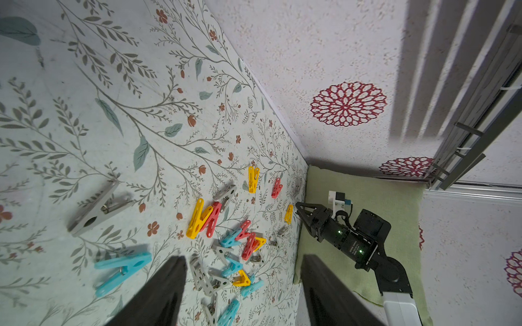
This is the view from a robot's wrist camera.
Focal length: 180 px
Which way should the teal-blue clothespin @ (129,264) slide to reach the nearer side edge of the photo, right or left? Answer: left
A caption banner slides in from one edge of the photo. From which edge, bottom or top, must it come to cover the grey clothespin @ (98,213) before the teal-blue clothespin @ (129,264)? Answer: top
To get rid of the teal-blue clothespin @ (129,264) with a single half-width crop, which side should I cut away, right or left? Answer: left
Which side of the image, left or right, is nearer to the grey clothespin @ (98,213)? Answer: left
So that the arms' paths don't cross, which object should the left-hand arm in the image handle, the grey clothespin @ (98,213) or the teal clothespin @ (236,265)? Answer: the grey clothespin
